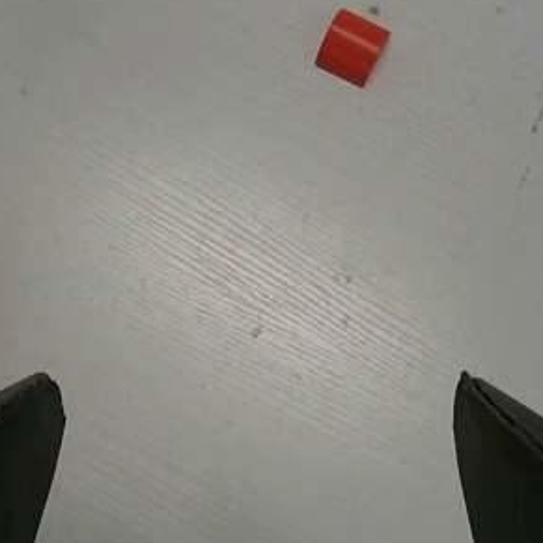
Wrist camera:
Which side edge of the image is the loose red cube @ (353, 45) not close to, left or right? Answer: Left
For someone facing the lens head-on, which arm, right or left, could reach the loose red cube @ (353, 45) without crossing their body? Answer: Left
